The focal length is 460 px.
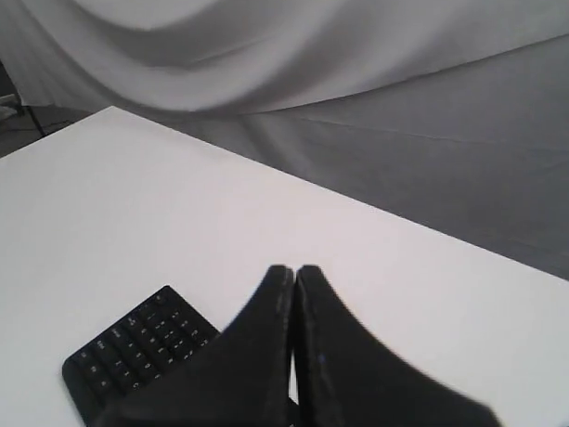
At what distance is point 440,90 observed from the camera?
0.902 m

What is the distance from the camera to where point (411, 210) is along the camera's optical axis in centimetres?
112.0

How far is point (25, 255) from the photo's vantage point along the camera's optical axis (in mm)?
679

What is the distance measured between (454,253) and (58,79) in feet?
4.615

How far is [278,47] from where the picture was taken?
39.07 inches

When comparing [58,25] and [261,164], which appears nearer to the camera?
[261,164]

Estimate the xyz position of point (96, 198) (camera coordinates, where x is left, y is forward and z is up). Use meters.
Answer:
(0.315, 0.774, 0.026)

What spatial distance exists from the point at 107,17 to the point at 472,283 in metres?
1.084

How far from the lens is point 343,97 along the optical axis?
104.8cm

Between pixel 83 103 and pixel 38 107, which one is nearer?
pixel 83 103

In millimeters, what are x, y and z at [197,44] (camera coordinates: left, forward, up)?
(209, 1085, 406)

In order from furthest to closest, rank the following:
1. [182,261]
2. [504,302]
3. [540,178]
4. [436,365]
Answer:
1. [540,178]
2. [182,261]
3. [504,302]
4. [436,365]

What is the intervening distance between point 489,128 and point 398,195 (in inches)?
11.51

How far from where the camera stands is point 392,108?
39.19 inches

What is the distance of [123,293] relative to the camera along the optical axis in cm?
59.3

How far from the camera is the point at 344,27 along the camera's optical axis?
3.016ft

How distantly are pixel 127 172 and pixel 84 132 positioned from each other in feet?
0.763

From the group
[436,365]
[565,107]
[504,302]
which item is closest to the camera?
[436,365]

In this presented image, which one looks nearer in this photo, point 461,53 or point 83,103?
point 461,53

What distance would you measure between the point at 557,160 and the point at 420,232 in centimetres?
40.5

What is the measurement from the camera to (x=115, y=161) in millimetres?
862

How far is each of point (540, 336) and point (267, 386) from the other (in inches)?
19.10

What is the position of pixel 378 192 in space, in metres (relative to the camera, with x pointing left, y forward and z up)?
(-0.239, 1.161, 0.053)
